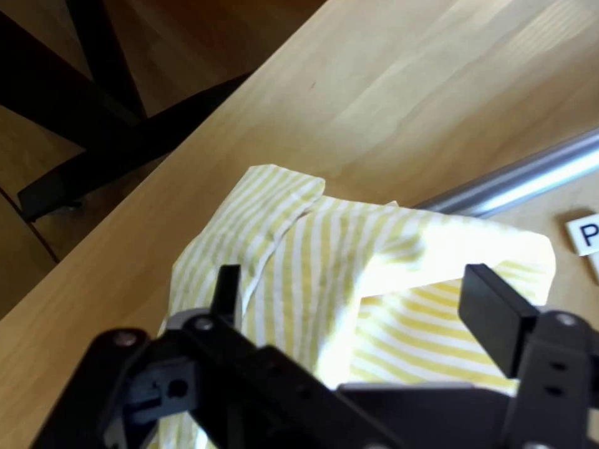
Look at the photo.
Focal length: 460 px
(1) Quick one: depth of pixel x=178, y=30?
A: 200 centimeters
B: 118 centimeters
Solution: B
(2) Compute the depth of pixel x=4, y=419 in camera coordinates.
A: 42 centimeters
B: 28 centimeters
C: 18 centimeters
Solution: B
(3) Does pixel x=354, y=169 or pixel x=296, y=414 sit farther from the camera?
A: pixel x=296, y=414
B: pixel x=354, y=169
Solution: B
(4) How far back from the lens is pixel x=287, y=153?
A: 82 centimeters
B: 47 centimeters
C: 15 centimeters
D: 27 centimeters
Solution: D
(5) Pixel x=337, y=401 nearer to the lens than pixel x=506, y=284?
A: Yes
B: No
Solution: A
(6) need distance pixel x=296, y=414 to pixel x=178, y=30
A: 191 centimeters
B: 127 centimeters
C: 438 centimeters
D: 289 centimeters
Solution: B
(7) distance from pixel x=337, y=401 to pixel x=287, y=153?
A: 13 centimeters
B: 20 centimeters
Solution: B
